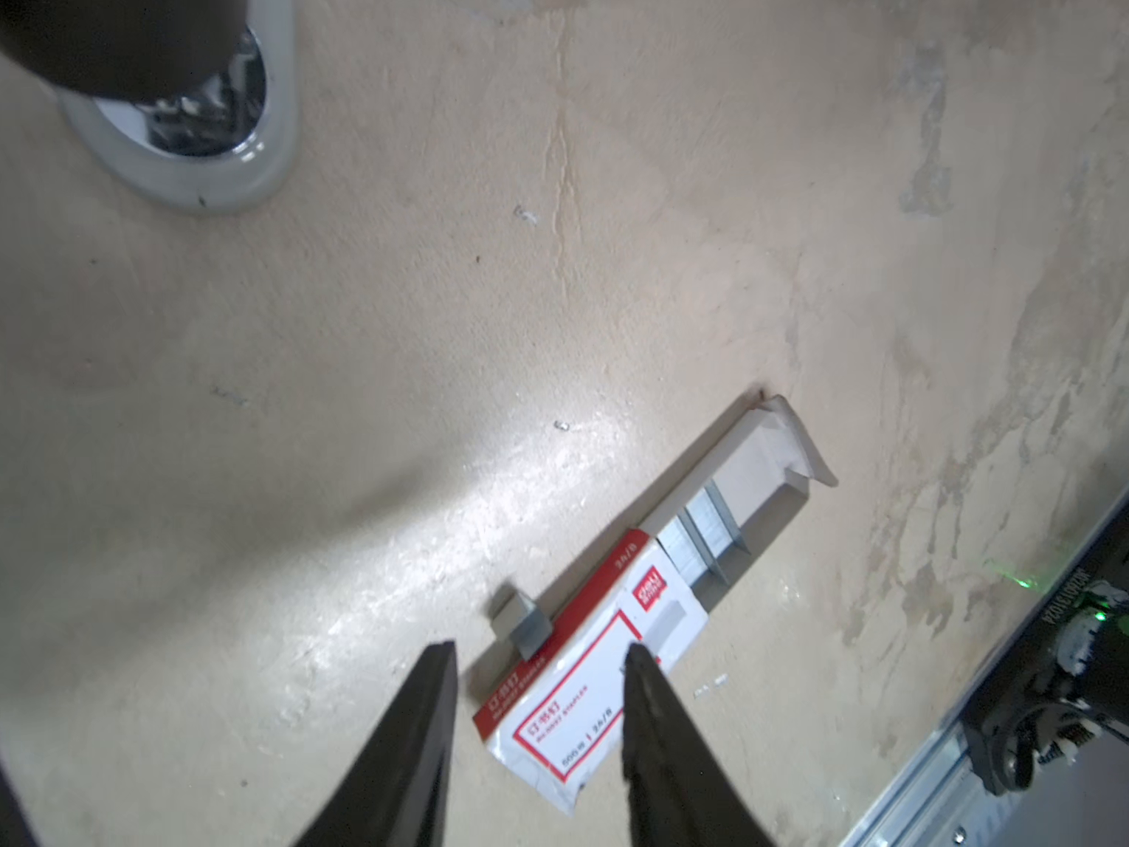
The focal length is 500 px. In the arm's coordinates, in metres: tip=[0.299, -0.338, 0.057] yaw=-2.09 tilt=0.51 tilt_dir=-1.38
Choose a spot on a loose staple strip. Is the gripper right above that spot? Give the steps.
Loose staple strip: pixel (520, 622)
Where the gripper would land: (467, 566)
Offset right in the image ≈ 0.015 m
Offset up in the image ≈ -0.019 m
Image right, in the arm's axes = (cos(yaw), sin(yaw)) = (cos(-2.09), sin(-2.09)) = (-0.496, -0.868)
Image up, in the arm's axes = (-sin(yaw), cos(yaw)) = (0.868, -0.496)
Move = offset right × image right + offset up × image up = 0.015 × (-0.496, -0.868) + (-0.019) × (0.868, -0.496) = (-0.024, -0.004) m
Target = tip + move = (0.299, -0.338) + (-0.024, -0.004) = (0.275, -0.342) m
Length of the move = √((-0.024)² + (-0.004)²) = 0.024 m
Lined up (within 0.02 m)? 0.024 ≥ 0.02, so no
